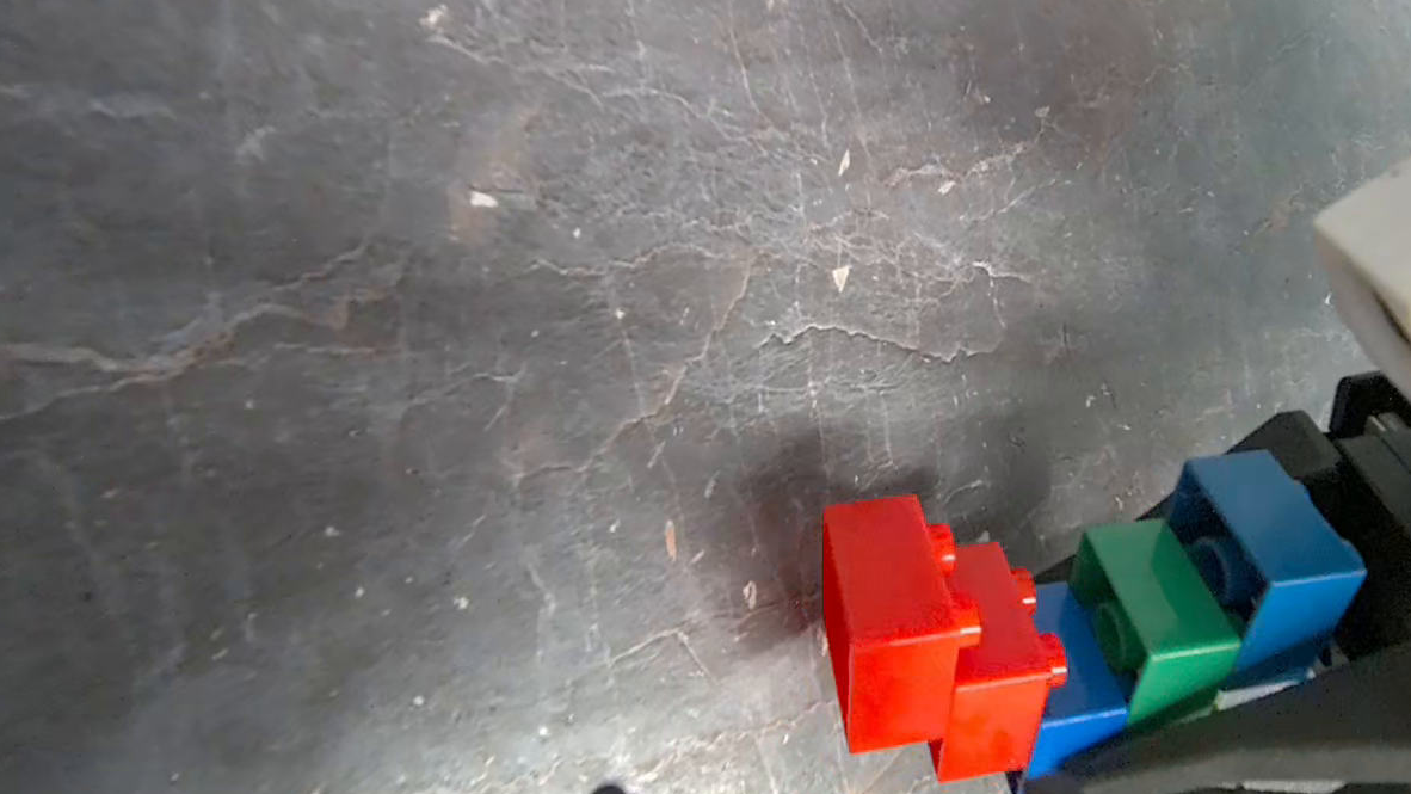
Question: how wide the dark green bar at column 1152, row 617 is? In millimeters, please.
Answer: About 24mm.

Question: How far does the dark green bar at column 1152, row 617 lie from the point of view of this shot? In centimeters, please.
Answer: It's about 16.0cm away.

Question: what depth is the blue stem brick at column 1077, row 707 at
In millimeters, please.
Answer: 160mm from the camera.

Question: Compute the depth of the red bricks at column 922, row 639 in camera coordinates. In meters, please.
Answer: It's about 0.138m away.

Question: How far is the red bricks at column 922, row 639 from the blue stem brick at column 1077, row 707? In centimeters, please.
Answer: approx 4.5cm

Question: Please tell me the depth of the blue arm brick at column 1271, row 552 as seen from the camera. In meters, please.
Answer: That's 0.157m.

